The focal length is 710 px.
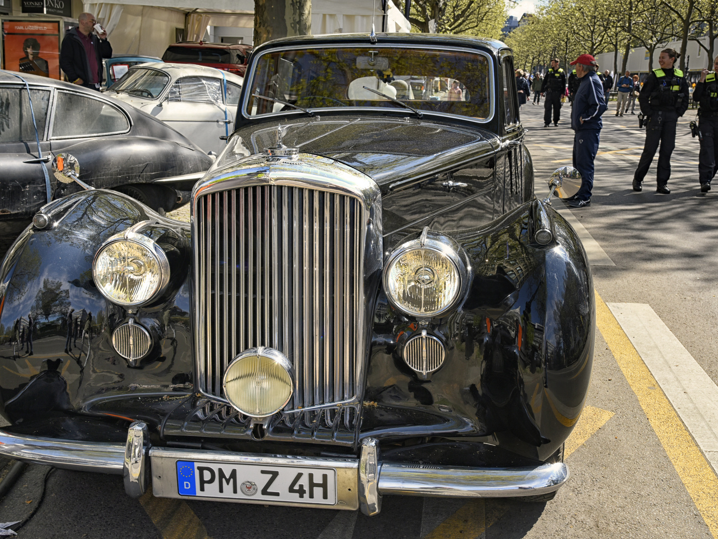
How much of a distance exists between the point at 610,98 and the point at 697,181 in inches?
1503

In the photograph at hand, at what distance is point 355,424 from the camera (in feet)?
7.79

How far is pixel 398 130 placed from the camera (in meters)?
3.53

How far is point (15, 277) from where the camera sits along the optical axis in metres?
2.58

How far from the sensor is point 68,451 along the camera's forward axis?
2.29 metres

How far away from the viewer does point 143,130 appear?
6479mm

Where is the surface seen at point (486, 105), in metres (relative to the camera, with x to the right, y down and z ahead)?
(0.73, -0.93, 4.04)

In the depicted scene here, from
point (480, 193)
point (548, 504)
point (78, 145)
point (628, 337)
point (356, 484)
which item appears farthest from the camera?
point (78, 145)

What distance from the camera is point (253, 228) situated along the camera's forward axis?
235 centimetres

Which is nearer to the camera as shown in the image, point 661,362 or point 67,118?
point 661,362

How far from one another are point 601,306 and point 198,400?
369 cm

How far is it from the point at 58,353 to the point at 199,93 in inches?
306

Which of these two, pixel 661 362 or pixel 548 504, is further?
pixel 661 362

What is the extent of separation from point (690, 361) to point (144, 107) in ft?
23.7

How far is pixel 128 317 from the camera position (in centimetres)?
250

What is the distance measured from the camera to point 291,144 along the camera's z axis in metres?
3.07

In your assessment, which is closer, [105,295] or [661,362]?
[105,295]

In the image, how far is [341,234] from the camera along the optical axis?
2361 millimetres

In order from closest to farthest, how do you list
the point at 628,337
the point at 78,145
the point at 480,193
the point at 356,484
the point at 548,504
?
the point at 356,484 < the point at 548,504 < the point at 480,193 < the point at 628,337 < the point at 78,145

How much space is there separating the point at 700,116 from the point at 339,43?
24.9 feet

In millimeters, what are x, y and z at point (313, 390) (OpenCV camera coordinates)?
(-156, 418, 2446)

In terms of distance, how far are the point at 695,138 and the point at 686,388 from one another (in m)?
17.2

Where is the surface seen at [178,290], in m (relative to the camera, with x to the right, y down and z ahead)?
(-0.65, 0.07, 2.55)
